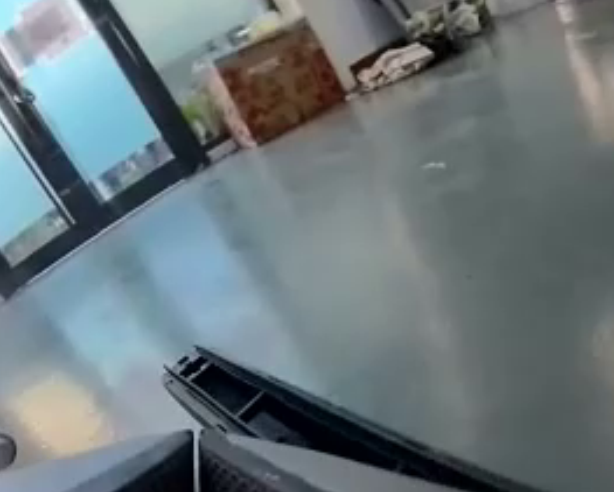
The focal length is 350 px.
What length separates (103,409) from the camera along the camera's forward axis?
0.33m

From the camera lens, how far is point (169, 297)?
0.54 metres

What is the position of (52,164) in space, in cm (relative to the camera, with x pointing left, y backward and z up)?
(155.0, -177.8, 54.2)

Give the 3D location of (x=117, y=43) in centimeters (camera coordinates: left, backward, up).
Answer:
(106.9, -175.3, 126.9)

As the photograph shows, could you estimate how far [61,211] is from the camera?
6.152ft

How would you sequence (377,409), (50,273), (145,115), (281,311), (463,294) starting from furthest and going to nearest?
(145,115) → (50,273) → (281,311) → (463,294) → (377,409)

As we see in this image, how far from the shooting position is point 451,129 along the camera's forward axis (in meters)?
0.66

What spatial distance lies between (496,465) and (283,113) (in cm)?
186.3

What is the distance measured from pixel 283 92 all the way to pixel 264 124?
0.671ft

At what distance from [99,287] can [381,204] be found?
2.321 ft

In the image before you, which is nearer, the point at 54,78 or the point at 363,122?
the point at 363,122

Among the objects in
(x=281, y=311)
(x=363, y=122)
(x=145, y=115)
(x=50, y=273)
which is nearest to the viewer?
(x=281, y=311)

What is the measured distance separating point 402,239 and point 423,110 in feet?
2.00

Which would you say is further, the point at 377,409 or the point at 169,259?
the point at 169,259

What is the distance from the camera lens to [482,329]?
0.811 feet

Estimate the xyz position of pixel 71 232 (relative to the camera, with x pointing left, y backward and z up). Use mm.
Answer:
(1508, -1928, 105)

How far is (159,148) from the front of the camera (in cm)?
204.8

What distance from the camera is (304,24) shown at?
1.77 m

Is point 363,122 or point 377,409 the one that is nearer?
point 377,409

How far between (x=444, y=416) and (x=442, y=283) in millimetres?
131

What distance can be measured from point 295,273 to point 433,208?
0.18 metres

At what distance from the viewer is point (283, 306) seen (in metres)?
0.38

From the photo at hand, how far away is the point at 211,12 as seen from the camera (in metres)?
2.01
